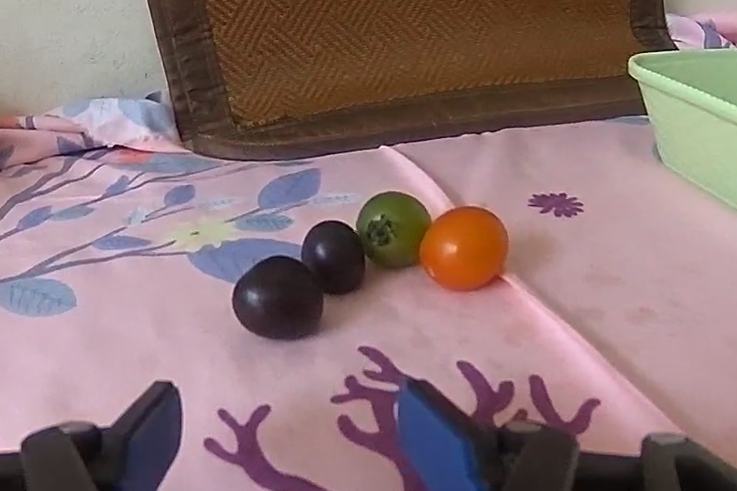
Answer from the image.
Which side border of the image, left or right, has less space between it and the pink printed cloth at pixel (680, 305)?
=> Right.
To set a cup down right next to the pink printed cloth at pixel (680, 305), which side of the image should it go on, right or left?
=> Right.
